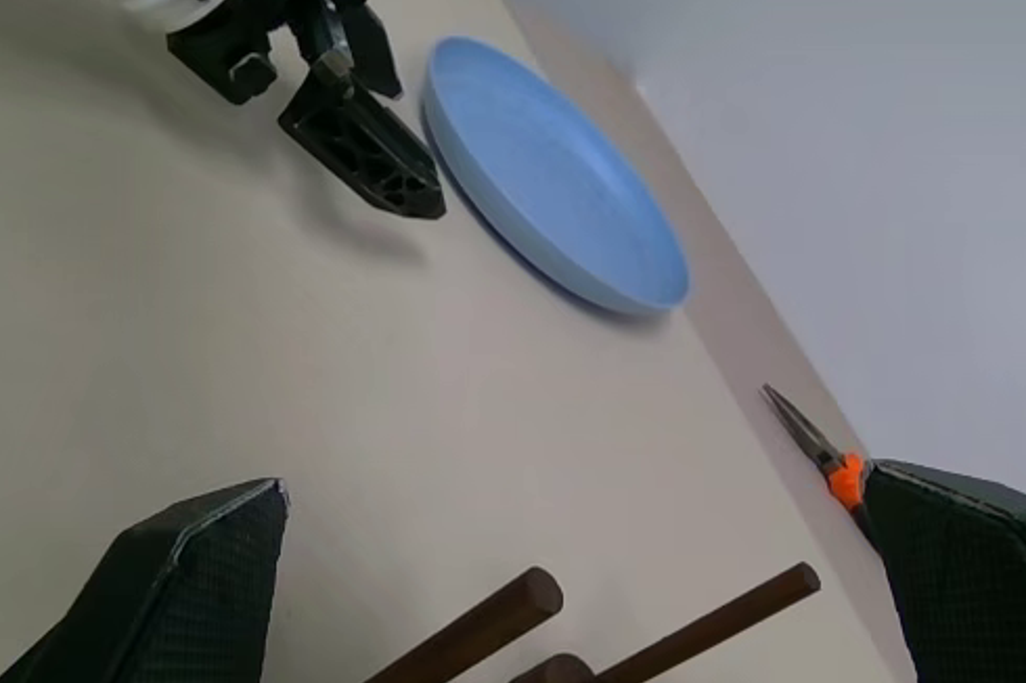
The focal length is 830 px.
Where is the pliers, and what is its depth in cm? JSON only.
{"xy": [844, 470], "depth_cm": 53.8}
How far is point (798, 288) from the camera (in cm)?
66.3
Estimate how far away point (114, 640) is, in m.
0.064
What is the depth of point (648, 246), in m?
0.495
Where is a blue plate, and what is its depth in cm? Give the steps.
Location: (532, 162)
Endpoints: (431, 54), (665, 308)
Apparent span = √((665 − 431)² + (308 − 54)²) = 345 px
Actual span ≈ 18.8 cm
Distance from the camera = focal length × actual span ÷ apparent span = 830 × 18.8 ÷ 345 = 45.2 cm
